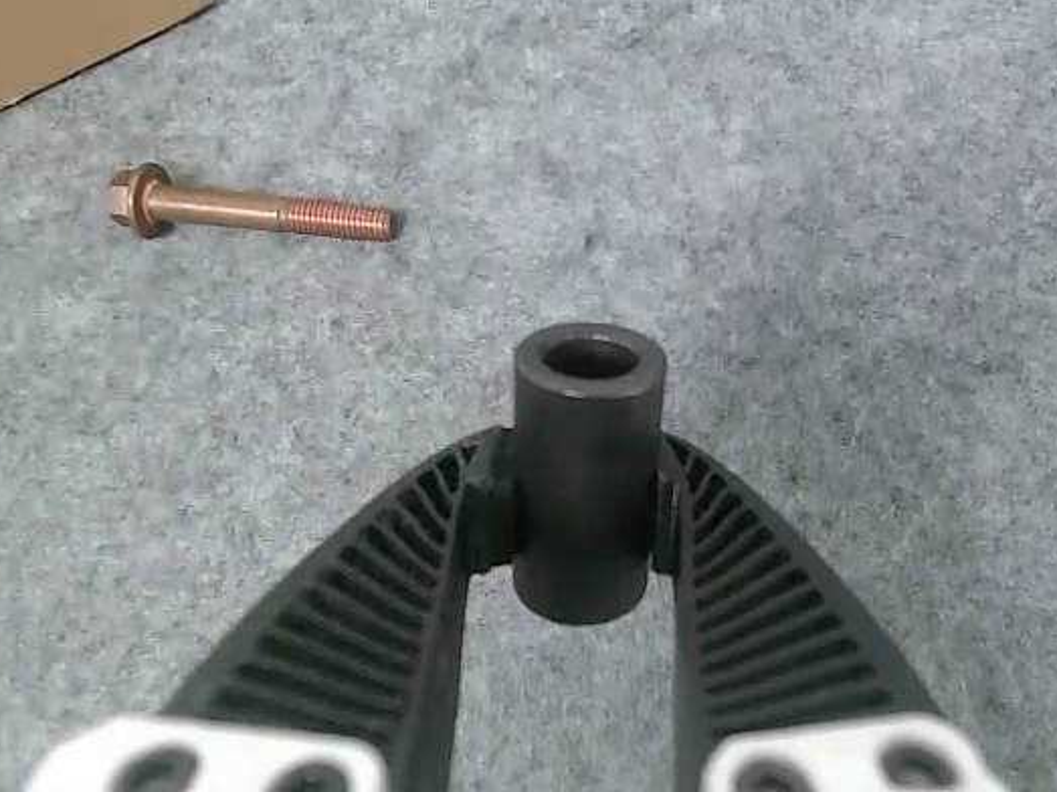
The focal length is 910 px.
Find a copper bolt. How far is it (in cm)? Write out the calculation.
Pixel: (144, 201)
Edge pixels: (107, 191), (339, 238)
Apparent span = √((339 - 107)² + (238 - 191)²) = 237 px
True span ≈ 6.2 cm
Distance = focal length · true span / apparent span = 910 · 6.2 / 237 = 23.8 cm
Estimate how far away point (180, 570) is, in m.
0.222
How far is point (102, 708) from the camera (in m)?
0.211
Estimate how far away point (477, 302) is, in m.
0.246
